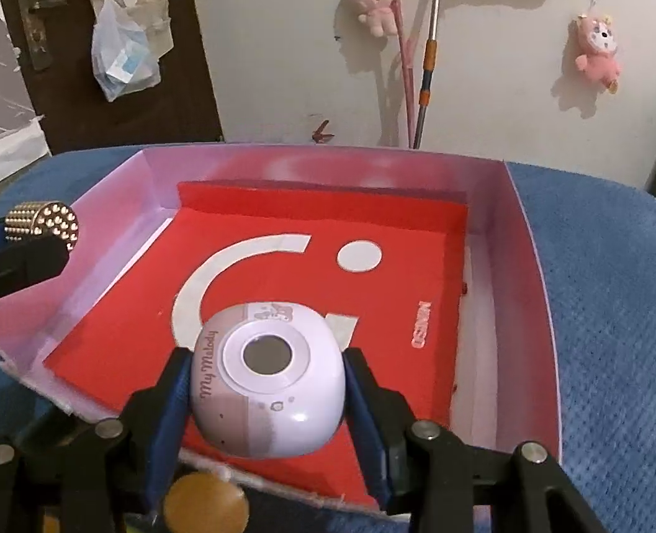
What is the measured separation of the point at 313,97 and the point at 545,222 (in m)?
1.220

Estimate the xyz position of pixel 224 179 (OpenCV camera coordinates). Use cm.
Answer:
(-8.8, -7.7, 31.7)

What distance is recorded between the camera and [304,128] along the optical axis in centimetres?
144.3

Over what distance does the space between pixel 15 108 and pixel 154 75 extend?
0.445m

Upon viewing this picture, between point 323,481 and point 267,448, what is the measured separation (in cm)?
8.7

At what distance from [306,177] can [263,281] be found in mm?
90

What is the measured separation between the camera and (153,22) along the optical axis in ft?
3.041

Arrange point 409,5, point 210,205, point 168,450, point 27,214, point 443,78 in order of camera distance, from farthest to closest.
point 443,78 → point 409,5 → point 210,205 → point 27,214 → point 168,450

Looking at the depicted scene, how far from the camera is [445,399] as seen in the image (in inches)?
7.39

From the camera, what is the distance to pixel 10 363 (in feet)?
0.622

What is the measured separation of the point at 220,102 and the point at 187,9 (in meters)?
0.432

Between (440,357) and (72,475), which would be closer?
(72,475)

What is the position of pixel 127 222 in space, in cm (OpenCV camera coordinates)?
(-18.4, -4.1, 31.5)

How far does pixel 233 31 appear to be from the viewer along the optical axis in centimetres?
120.9

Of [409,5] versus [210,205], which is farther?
[409,5]

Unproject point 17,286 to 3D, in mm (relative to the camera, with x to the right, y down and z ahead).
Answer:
(-111, 8, 103)

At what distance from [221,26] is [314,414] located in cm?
151.0

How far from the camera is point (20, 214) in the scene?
12.5 centimetres

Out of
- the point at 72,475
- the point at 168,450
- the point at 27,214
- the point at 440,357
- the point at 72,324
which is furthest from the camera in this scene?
the point at 72,324

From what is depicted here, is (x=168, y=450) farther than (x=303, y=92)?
No

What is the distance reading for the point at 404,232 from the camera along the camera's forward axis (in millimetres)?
291

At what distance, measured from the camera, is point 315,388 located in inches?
3.86

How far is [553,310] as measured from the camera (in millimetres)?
232
